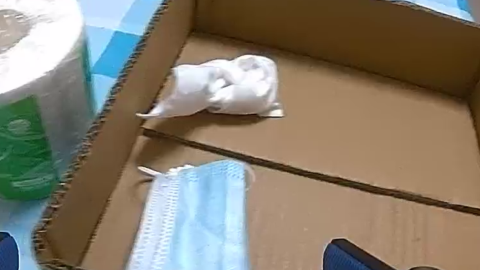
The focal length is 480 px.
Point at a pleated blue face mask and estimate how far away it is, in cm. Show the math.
Location: (190, 252)
Endpoints: (140, 223), (246, 239)
Span in the image = sqrt((246 - 140)**2 + (239 - 223)**2) = 107 px
Real span ~ 5.1 cm
Depth = focal length * real span / span in the image = 480 * 5.1 / 107 = 22.9 cm
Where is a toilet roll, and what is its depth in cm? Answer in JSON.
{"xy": [15, 46], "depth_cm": 24.6}
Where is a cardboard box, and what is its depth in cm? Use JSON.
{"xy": [402, 145], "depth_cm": 31.5}
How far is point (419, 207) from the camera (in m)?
0.281
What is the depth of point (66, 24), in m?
0.257
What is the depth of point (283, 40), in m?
0.371
